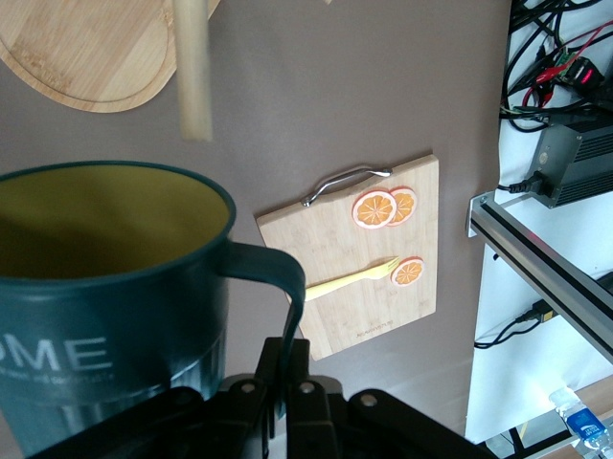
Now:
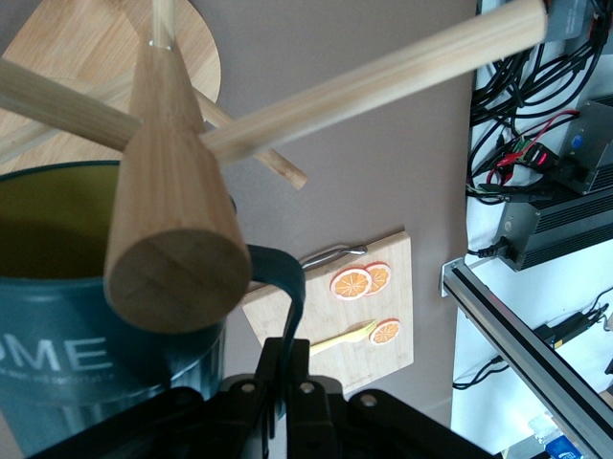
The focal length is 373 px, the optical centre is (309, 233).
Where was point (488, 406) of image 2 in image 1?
[510, 373]
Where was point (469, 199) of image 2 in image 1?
[503, 123]
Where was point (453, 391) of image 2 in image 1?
[474, 351]
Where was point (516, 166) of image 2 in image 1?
[557, 88]
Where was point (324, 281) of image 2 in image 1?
[346, 205]
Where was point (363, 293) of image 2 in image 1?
[386, 221]
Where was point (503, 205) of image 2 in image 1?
[539, 133]
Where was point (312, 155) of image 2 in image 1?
[337, 52]
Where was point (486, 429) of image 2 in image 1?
[506, 398]
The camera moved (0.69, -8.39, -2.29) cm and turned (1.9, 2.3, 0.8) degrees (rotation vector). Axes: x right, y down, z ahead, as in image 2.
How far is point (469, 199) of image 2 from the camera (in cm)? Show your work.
In image 1: (503, 123)
Lens distortion: small
Corrected for the turn = (503, 123) rotated by (-1.9, -2.3, -0.8) degrees = (481, 136)
Parallax in y = 136 - 199 = -63 px
Pixels from centre = 136 - 233 = -97 px
Depth = (focal length * move down - pixels from centre * move ahead) / parallax = (373 * (-8.39) - (-97) * (-2.29)) / (-63) = (-3129.47 - 222.13) / (-63) = -3351.6 / (-63) = 53.2 cm
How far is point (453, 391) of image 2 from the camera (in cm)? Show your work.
In image 1: (474, 351)
Lens distortion: small
Corrected for the turn = (474, 351) rotated by (-1.9, -2.3, -0.8) degrees = (460, 360)
Parallax in y = 360 - 391 = -31 px
Pixels from centre = 360 - 233 = 127 px
Depth = (focal length * move down - pixels from centre * move ahead) / parallax = (373 * (-8.39) - 127 * (-2.29)) / (-31) = (-3129.47 - (-290.83)) / (-31) = -2838.64 / (-31) = 91.6 cm
